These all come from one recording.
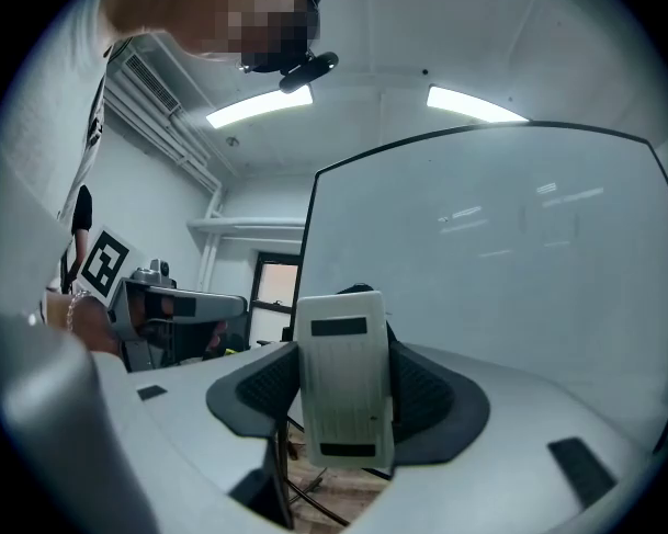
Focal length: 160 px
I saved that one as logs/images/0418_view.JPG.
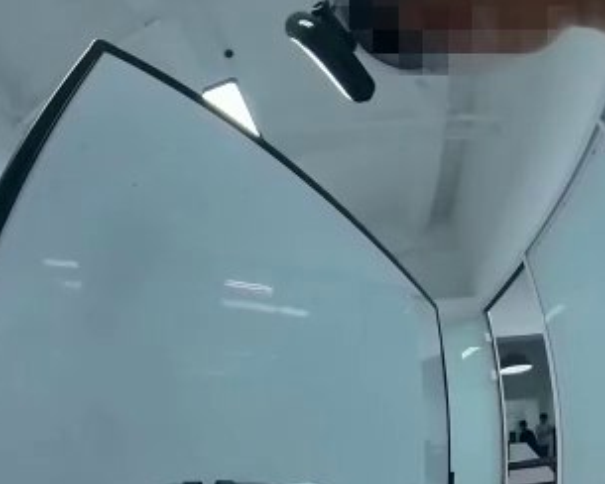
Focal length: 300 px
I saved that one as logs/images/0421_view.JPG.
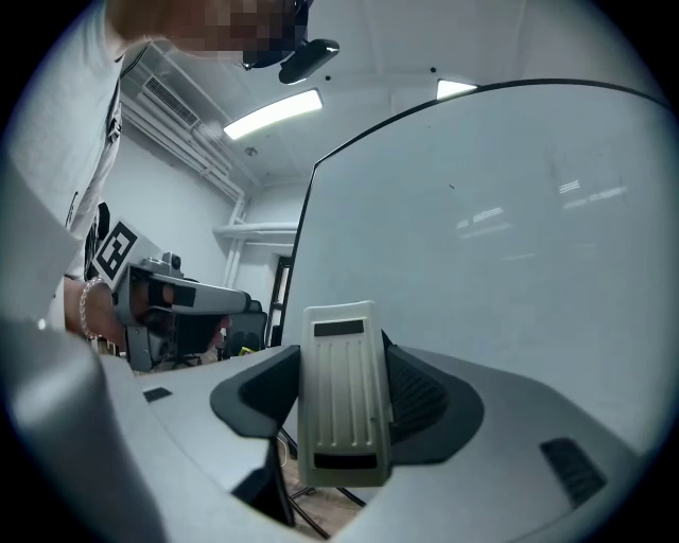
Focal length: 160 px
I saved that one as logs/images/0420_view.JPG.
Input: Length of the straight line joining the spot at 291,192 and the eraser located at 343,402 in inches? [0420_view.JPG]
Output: 123 inches
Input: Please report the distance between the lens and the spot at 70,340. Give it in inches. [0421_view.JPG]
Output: 7 inches
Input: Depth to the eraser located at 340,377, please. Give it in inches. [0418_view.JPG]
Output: 3 inches
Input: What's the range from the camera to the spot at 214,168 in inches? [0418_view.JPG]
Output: 91 inches
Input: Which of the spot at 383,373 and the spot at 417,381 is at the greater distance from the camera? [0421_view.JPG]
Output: the spot at 417,381
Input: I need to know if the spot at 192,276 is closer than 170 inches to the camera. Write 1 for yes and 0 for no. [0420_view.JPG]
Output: 1
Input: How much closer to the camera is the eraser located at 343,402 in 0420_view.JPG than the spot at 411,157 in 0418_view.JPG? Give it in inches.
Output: 12 inches
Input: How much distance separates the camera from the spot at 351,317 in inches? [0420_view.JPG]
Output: 4 inches
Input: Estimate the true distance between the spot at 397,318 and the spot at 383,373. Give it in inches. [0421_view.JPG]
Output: 7 inches
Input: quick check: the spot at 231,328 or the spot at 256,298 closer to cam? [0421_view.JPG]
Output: the spot at 231,328
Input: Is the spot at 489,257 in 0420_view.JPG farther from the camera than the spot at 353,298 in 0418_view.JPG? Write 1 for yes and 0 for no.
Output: 1
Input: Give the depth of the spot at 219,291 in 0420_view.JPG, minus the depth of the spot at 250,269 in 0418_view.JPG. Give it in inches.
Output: -99 inches
